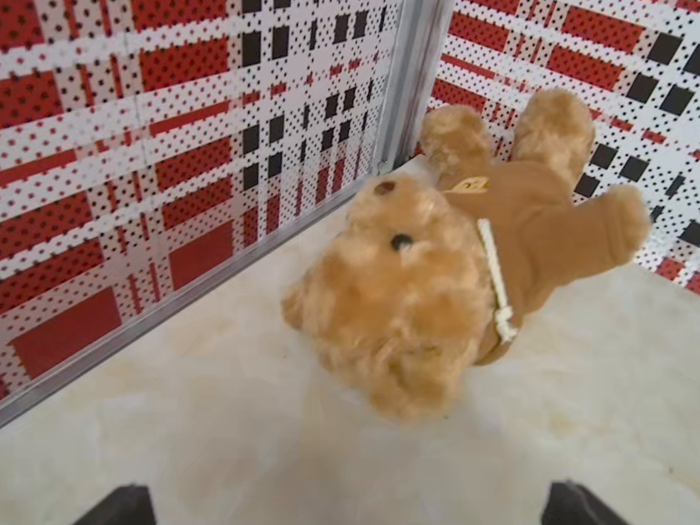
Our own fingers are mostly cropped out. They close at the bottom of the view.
The remaining forward travel before the fingers are even with the brown teddy bear is 6.0 inches.
Measured against the claw, the brown teddy bear lies right.
